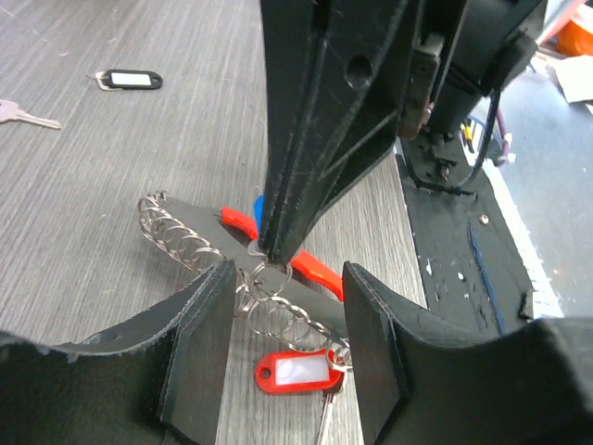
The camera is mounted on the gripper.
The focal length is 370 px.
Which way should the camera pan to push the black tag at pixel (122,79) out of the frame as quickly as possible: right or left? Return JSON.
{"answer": "right"}
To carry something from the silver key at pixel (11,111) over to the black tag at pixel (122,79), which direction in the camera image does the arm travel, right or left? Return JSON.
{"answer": "right"}
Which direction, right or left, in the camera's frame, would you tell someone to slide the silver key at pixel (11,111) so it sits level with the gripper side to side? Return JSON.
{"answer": "right"}
